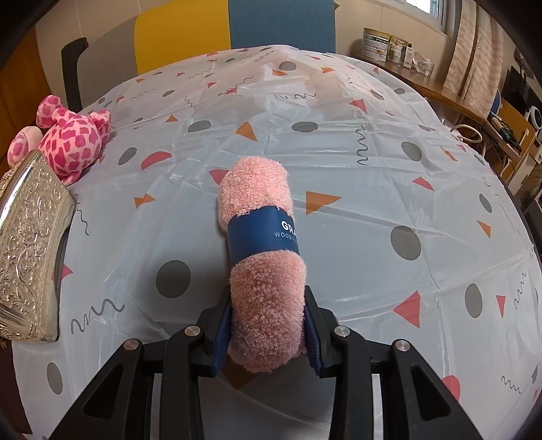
<question>Need the closer of the spot at pixel (x=284, y=148) and the spot at pixel (x=394, y=288) to the camera. Answer in a sentence.</question>
<answer>The spot at pixel (x=394, y=288) is nearer.</answer>
<question>How far into the scene is the spot at pixel (x=314, y=374), counting from the camera? Answer in a sentence.</question>
<answer>I'd estimate 3.8 inches.</answer>
<question>Order the spot at pixel (x=280, y=86) and the spot at pixel (x=417, y=241) by distance to the camera: which is closest? Answer in a sentence.</question>
<answer>The spot at pixel (x=417, y=241) is closer to the camera.</answer>
<question>the spot at pixel (x=188, y=339) further from lens than the spot at pixel (x=297, y=262)
Yes or no?</question>
<answer>No</answer>
<question>What's the 3D distance the spot at pixel (x=394, y=288) to the spot at pixel (x=188, y=339)? Tell me briefly.</question>
<answer>Around 5.0 inches.</answer>
